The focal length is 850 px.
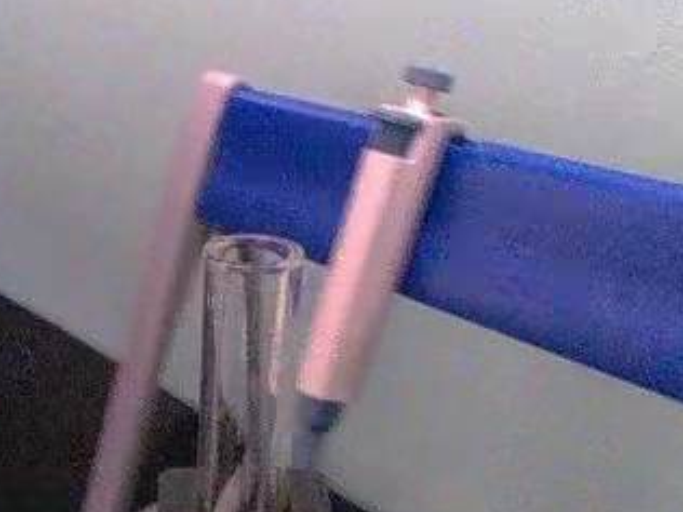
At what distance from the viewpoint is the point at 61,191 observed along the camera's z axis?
2.286 ft

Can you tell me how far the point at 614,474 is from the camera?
1.506 ft

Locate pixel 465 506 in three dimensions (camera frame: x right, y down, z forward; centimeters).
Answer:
(7.0, 14.5, 51.6)

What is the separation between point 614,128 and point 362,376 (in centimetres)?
17.6

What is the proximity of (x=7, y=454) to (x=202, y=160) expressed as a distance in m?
0.269

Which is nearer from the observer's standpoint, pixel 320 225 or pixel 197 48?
pixel 320 225

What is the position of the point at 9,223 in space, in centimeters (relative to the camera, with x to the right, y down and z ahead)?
(-30.8, -3.0, 75.6)

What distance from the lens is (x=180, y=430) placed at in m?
0.605

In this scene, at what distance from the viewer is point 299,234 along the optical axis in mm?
388

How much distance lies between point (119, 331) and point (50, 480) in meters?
0.174

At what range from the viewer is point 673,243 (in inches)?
11.81

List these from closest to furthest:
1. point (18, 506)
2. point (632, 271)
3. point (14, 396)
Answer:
1. point (632, 271)
2. point (18, 506)
3. point (14, 396)

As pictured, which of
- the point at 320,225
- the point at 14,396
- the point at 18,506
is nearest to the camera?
the point at 320,225

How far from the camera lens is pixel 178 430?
60.5cm

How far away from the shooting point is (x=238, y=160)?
410 millimetres

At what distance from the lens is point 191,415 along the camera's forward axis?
625 millimetres

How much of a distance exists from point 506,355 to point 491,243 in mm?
161

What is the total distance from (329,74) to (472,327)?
16.8cm

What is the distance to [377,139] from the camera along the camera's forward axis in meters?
0.329

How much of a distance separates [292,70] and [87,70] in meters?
0.210

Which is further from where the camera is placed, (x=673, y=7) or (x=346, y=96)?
(x=346, y=96)

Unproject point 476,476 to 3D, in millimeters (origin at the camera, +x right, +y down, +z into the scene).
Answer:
(75, 125, 508)

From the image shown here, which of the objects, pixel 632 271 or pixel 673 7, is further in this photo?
pixel 673 7
